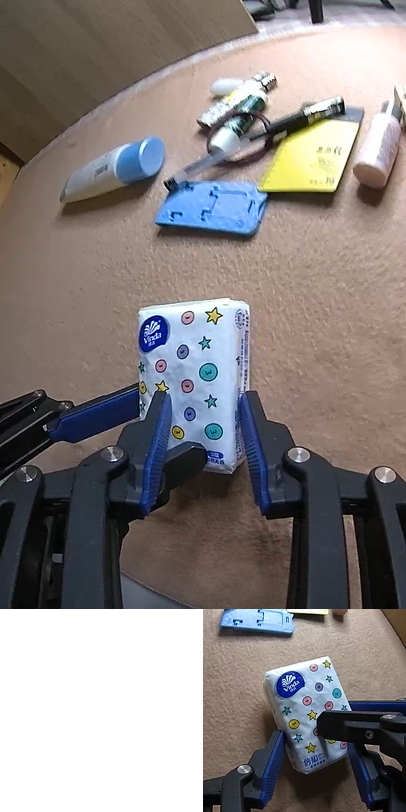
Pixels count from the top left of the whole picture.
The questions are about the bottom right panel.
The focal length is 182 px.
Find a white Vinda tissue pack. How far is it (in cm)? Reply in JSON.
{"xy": [307, 713], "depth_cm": 12.6}
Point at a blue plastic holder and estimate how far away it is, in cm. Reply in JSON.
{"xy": [257, 622], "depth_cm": 17.6}
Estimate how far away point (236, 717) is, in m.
0.138
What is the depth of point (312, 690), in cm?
13.1
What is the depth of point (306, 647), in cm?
19.0
